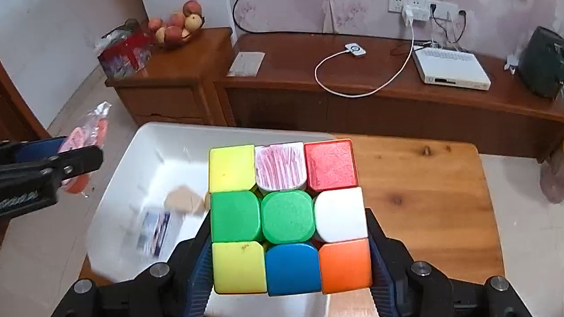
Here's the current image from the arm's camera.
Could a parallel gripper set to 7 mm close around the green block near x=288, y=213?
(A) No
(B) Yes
(A) No

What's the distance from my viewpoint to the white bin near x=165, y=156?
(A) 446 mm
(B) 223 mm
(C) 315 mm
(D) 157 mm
(A) 446 mm

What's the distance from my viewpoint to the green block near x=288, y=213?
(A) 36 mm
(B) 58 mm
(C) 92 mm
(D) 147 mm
(C) 92 mm

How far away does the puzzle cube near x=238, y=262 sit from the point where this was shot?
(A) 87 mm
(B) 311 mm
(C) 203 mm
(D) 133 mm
(A) 87 mm

